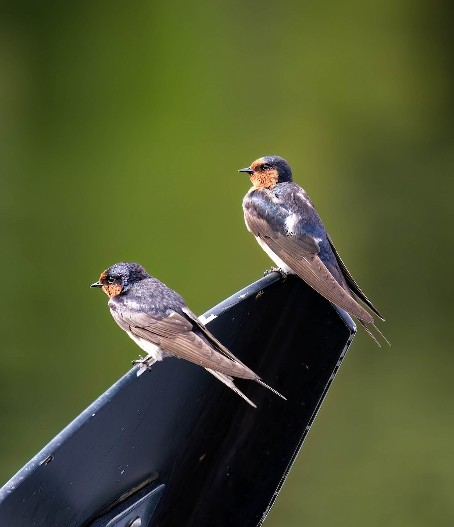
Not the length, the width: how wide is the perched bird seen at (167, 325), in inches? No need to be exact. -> About 2 inches.
